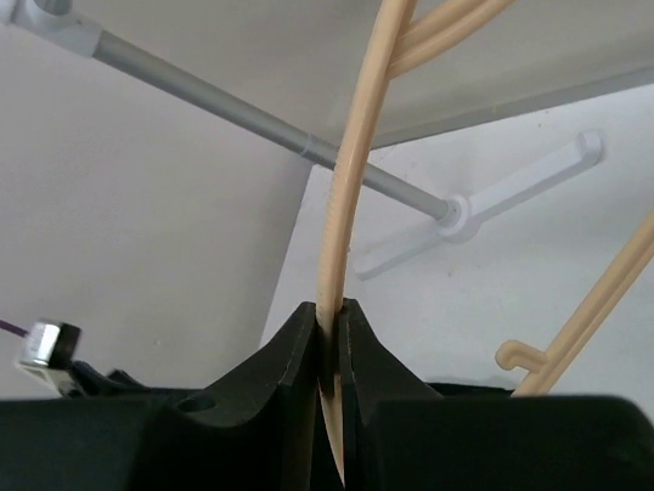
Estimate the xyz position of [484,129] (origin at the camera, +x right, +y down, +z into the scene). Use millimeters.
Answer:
(207, -153, 624)

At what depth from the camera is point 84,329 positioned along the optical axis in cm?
80.3

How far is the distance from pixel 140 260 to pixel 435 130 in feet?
1.787

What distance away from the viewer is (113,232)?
82.6 cm

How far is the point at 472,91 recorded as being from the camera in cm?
62.2

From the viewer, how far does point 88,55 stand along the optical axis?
348 mm

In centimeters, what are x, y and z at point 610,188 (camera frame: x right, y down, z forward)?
(28.1, -5.6, 46.1)

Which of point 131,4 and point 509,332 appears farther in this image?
point 131,4

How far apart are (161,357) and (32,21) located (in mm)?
666

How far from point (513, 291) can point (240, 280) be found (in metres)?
0.584

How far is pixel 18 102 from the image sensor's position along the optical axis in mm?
746

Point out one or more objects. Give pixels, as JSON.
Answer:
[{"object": "hanger", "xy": [351, 184]}]

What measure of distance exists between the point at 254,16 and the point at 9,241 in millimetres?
499

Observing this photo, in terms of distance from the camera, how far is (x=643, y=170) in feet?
1.448

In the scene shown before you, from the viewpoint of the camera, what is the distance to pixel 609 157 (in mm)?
473

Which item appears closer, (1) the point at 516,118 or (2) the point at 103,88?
(1) the point at 516,118

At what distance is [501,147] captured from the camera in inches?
23.26

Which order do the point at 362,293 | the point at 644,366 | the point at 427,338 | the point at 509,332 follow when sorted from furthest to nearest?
the point at 362,293 → the point at 427,338 → the point at 509,332 → the point at 644,366
